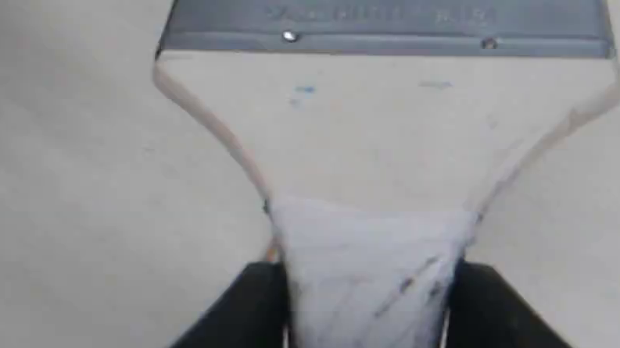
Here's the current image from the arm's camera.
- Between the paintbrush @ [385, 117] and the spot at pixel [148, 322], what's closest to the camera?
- That would be the paintbrush @ [385, 117].
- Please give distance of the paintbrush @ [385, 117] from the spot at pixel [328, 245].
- Looks like 2.5cm.
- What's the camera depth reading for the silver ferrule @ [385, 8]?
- Depth: 12.8cm.
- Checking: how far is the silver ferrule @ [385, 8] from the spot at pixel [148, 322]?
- About 19.3cm, straight-line.
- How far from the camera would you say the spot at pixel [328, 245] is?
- 11.0cm.
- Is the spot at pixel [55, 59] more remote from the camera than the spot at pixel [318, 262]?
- yes
